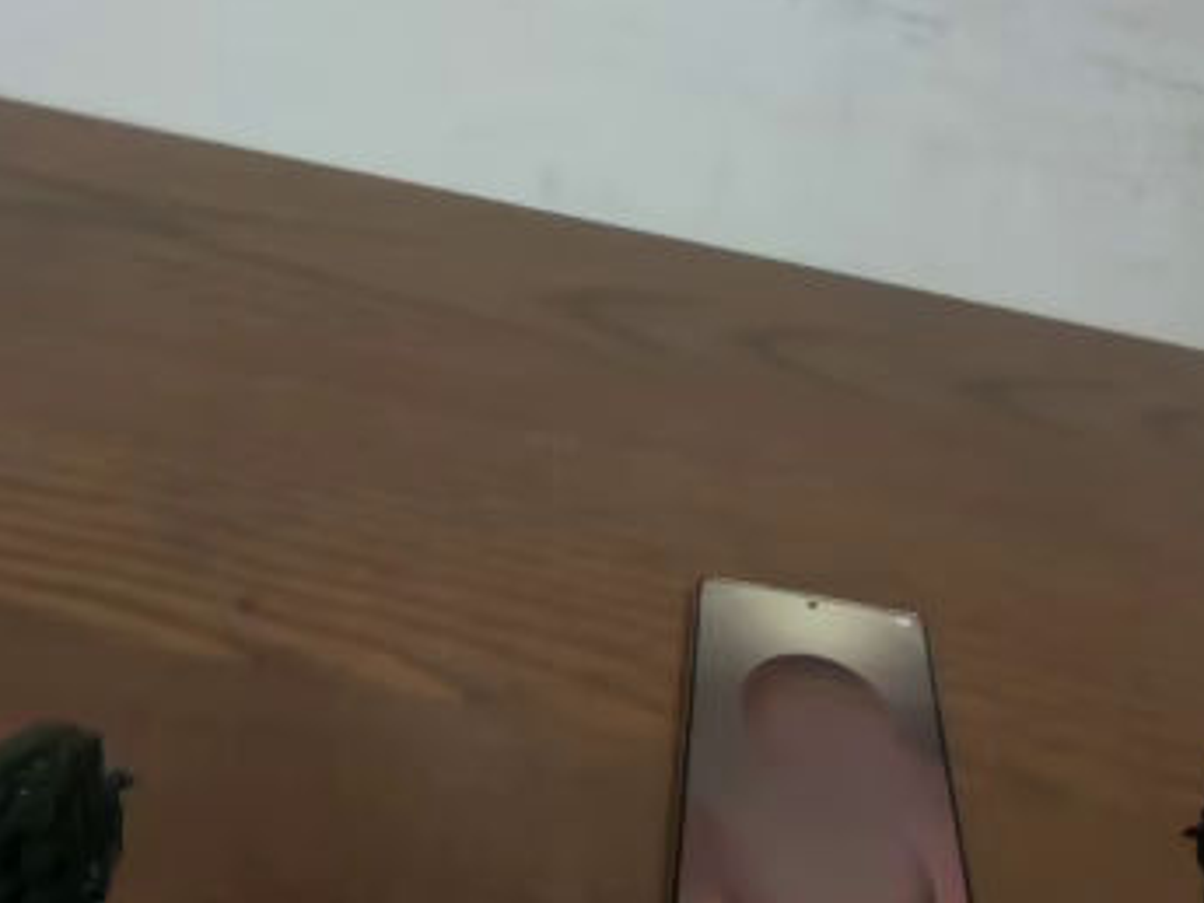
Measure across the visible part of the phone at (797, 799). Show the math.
Real size ≈ 7.5 cm
Edge pixels: (680, 799), (953, 799)
Apparent size = 953 - 680 = 273 px
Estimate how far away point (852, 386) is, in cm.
51.4
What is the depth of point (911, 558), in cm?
41.4
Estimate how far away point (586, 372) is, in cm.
47.7
